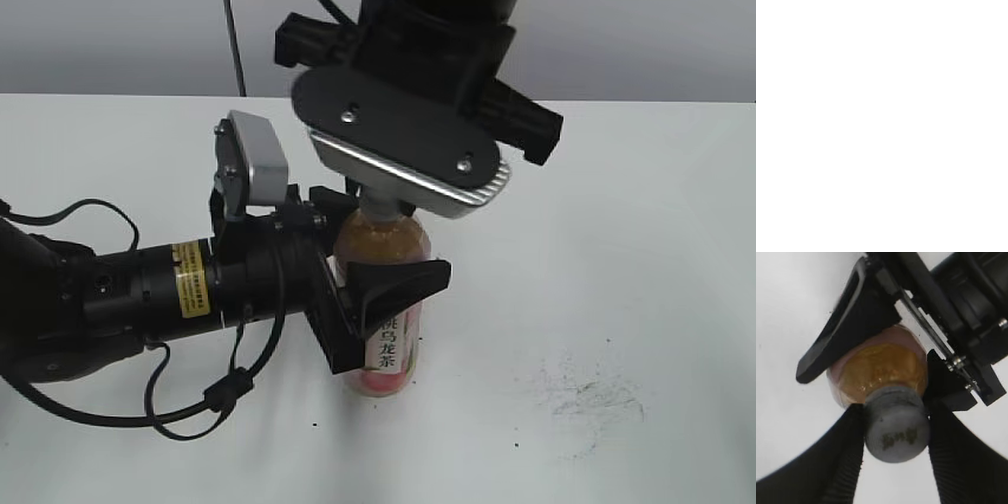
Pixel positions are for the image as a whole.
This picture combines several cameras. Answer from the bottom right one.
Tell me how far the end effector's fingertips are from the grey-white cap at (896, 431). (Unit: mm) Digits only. 18
